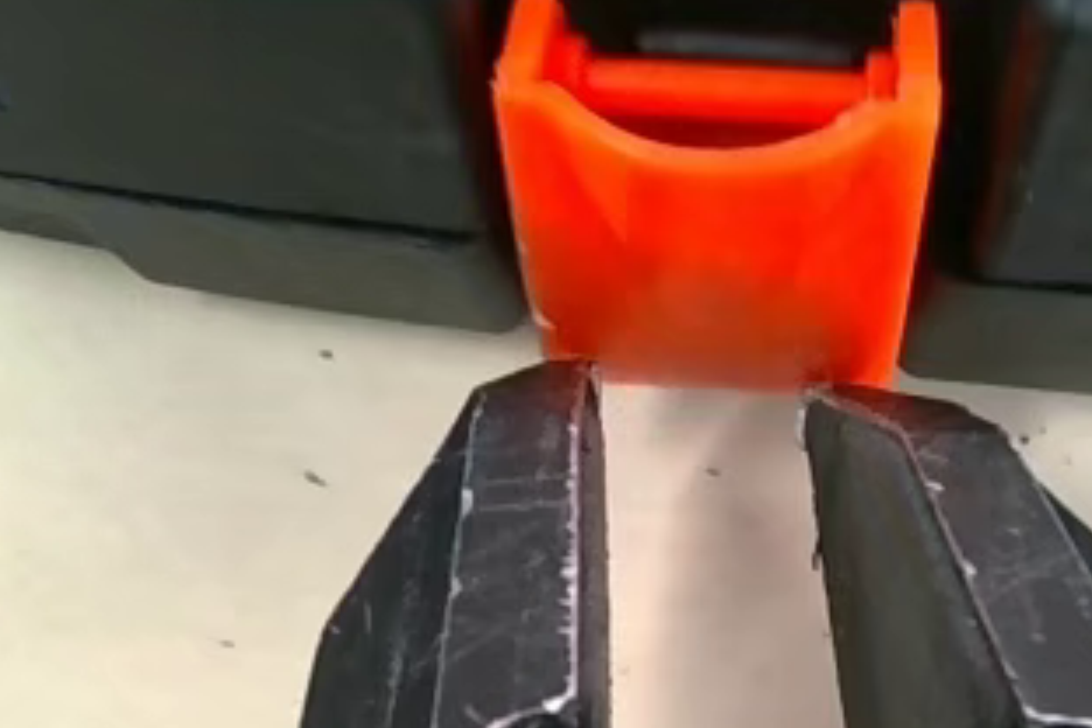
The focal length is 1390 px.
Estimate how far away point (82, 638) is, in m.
0.124
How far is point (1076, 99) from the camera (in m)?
0.083
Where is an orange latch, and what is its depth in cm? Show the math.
Pixel: (719, 208)
Endpoints: (506, 181), (929, 196)
Apparent span = sqrt((929 - 506)^2 + (196 - 181)^2) = 423 px
Real span: about 2.6 cm
Distance from the camera = focal length * real span / apparent span = 1390 * 2.6 / 423 = 8.5 cm
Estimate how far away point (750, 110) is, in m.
0.086
